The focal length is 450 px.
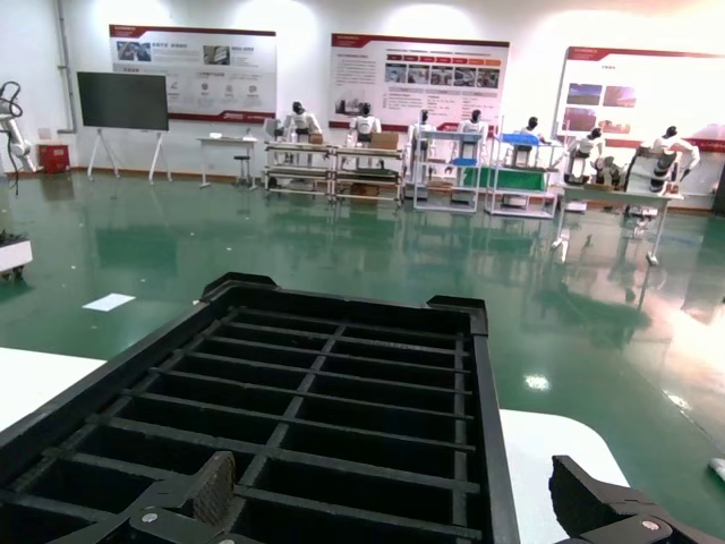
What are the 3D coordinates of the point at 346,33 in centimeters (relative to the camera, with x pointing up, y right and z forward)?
(366.6, -28.6, 669.8)

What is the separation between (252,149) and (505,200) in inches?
158.41

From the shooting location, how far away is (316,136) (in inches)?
262.21

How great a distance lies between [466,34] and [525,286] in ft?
15.144

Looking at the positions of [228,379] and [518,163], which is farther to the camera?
[518,163]

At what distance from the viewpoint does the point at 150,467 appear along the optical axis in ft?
1.019

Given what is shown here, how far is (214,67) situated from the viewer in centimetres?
703.4

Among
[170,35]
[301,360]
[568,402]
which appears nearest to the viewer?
[301,360]

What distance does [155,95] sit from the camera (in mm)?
6776

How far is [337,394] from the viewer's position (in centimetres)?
42.3

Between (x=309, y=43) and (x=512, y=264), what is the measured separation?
491.1cm

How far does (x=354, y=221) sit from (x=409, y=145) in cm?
184.6

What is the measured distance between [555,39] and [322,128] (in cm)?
364.7

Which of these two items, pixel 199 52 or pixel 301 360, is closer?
pixel 301 360

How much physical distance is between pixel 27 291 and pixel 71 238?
1364mm

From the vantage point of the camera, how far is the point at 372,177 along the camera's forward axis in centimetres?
656.3

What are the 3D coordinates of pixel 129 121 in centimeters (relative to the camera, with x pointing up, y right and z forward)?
(239.4, -367.8, 688.2)

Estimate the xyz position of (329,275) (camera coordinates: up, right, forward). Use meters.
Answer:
(-0.008, -0.277, 3.447)

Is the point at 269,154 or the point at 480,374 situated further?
the point at 269,154

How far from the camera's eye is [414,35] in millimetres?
6570

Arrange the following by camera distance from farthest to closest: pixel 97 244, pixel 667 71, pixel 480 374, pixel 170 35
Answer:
1. pixel 170 35
2. pixel 667 71
3. pixel 97 244
4. pixel 480 374

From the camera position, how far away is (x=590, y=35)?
20.317 ft

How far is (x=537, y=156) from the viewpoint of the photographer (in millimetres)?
6215
